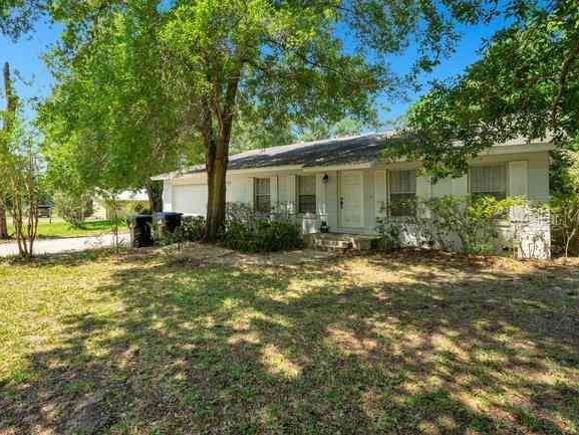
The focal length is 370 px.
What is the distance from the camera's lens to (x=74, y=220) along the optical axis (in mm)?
19344

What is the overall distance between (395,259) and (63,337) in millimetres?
7204

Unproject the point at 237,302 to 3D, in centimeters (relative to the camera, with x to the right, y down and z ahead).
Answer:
(-79, 129, 550)

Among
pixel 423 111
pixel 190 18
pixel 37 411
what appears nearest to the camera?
pixel 37 411

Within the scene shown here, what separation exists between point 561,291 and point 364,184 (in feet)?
21.2

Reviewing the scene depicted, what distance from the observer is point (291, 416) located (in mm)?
2658

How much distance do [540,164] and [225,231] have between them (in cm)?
894

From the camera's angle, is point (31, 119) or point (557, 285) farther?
point (31, 119)

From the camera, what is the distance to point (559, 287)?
631 cm

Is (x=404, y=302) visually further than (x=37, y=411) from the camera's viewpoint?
Yes

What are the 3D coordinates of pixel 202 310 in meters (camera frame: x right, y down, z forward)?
(-1.23, 1.31, 5.11)

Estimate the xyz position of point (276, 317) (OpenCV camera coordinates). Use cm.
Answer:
(-17, 132, 481)

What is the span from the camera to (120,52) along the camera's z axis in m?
7.46

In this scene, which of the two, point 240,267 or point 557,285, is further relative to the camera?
point 240,267

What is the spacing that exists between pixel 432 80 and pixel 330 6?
441 centimetres

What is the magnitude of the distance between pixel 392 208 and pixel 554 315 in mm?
6361

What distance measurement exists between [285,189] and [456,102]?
27.9 ft

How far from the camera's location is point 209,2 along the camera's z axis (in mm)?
6811

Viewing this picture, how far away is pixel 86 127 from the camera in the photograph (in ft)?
27.3

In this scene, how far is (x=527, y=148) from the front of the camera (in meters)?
8.39

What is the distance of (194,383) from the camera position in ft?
10.2

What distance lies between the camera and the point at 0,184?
837 cm

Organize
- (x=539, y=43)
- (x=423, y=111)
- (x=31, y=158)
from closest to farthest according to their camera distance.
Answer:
(x=539, y=43), (x=423, y=111), (x=31, y=158)
